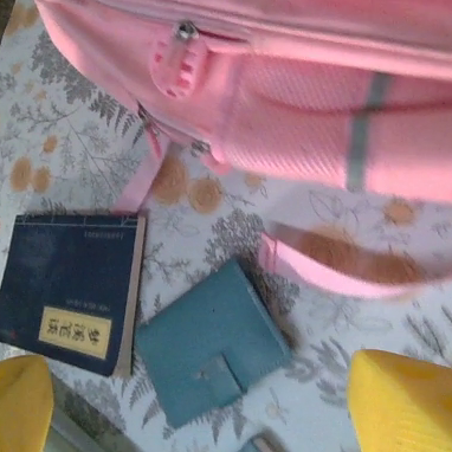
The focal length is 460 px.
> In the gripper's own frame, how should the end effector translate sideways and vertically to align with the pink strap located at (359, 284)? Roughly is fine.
Right by 99 mm, down by 92 mm
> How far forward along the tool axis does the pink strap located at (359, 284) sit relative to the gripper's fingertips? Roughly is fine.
158 mm
